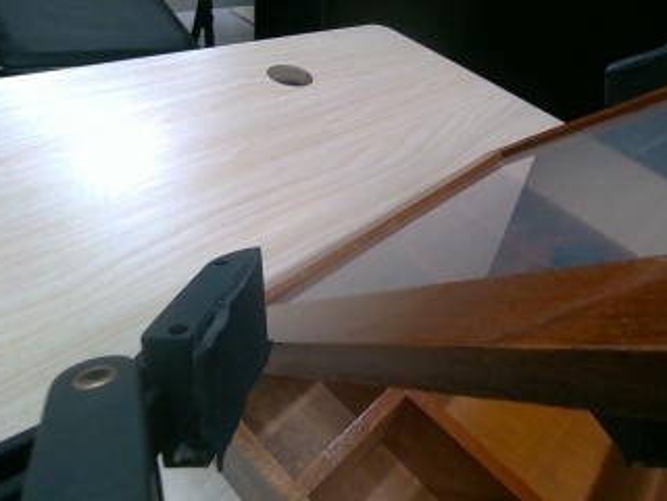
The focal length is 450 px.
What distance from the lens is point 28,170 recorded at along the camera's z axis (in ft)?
1.037

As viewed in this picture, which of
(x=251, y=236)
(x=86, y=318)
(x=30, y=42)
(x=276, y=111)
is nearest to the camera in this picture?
(x=86, y=318)

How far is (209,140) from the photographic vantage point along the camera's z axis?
37.7cm

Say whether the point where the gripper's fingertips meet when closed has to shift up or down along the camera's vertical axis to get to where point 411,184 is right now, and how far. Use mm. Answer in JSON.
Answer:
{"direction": "up", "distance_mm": 64}

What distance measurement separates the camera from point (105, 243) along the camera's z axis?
0.282 m

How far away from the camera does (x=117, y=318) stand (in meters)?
0.248

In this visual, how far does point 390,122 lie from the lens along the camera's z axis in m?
0.458

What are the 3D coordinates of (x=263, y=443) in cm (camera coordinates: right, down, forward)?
(-3.2, 9.0, 21.2)

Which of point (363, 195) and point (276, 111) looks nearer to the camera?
point (363, 195)

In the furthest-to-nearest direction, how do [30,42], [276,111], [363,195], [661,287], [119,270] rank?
[30,42] → [276,111] → [363,195] → [119,270] → [661,287]

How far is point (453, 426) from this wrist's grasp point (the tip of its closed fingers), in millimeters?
97

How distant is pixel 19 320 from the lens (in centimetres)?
23.8

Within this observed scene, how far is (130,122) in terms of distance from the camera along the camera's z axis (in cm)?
37.6

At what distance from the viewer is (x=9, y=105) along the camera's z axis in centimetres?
36.3

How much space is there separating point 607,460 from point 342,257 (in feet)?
0.582

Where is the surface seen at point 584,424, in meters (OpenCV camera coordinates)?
(0.141, 0.097, 0.243)

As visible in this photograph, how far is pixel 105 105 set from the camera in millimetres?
387

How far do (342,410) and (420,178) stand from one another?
0.230 metres

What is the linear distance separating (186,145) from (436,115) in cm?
26.7

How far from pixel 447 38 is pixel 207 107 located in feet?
2.749

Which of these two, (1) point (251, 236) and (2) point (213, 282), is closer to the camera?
(2) point (213, 282)

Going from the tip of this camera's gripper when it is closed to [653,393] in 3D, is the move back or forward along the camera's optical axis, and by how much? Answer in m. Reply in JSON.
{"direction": "back", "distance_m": 0.057}

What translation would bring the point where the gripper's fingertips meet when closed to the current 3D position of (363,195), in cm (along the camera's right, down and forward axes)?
(0.8, -5.2, 25.0)

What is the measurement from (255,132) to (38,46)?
0.741m

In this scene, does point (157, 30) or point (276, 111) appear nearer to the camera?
point (276, 111)

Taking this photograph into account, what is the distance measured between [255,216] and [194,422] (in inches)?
10.30

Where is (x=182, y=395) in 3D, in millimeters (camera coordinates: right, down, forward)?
(-22, 21, 66)
